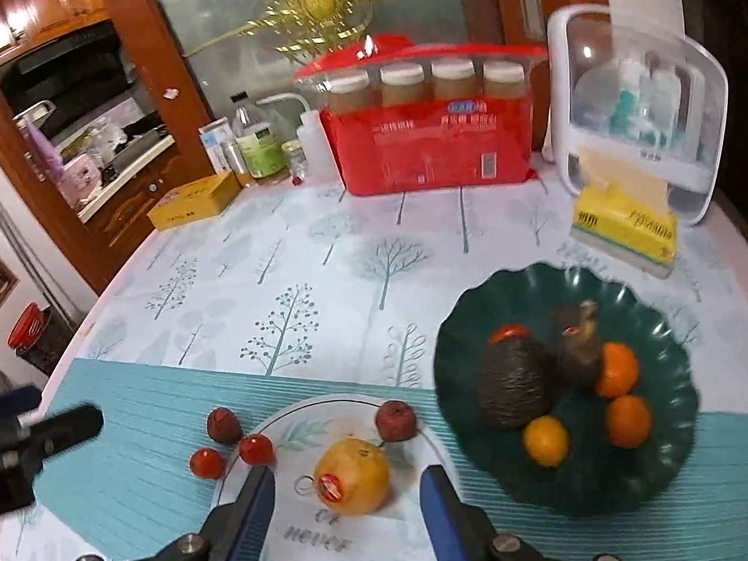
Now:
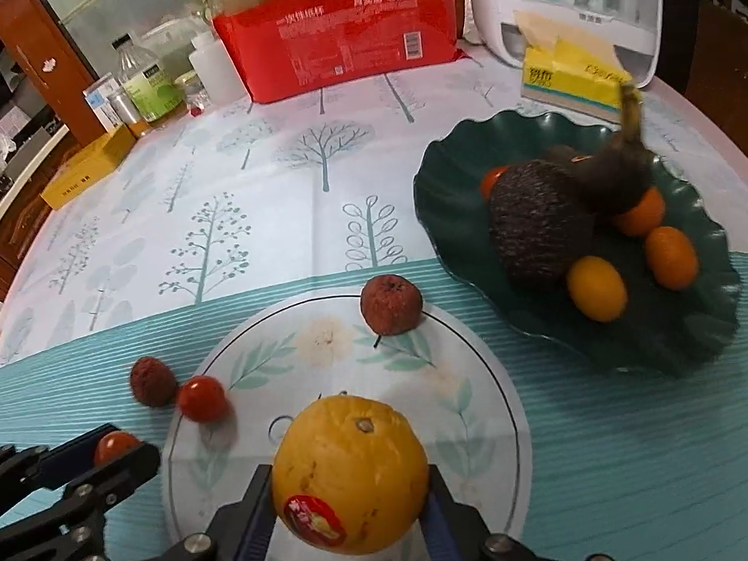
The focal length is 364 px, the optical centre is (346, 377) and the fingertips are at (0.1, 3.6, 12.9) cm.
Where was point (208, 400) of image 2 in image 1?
[260, 452]
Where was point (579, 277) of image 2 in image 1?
[532, 430]
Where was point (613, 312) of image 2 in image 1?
[552, 462]
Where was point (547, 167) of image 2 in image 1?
[530, 343]
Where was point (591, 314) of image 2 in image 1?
[536, 460]
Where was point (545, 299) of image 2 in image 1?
[504, 441]
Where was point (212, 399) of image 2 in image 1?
[263, 453]
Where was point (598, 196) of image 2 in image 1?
[569, 370]
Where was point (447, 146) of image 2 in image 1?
[478, 295]
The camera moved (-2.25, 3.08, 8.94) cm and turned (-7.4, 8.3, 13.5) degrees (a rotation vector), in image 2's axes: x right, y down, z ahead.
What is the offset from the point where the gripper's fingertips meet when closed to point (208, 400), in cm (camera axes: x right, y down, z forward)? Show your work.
Match in image 1: (260, 452)
Lens distortion: too large to triangulate
Estimated depth ≈ 18.4 cm
Right of the camera ≈ -7.4 cm
Down from the camera ≈ 1.2 cm
Offset = (right, down, depth) - fingertips = (-7.4, 1.2, 18.4) - (0.1, 3.6, 12.9) = (-7.5, -2.4, 5.5) cm
Between the fingers? no
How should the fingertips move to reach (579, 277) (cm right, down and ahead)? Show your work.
Match in image 1: (532, 430)
Lens distortion: too large to triangulate
Estimated depth ≈ 15.0 cm
Right of the camera ≈ 11.6 cm
Down from the camera ≈ -5.0 cm
Offset = (right, down, depth) - fingertips = (11.6, -5.0, 15.0) - (0.1, 3.6, 12.9) = (11.5, -8.6, 2.1) cm
Between the fingers? no
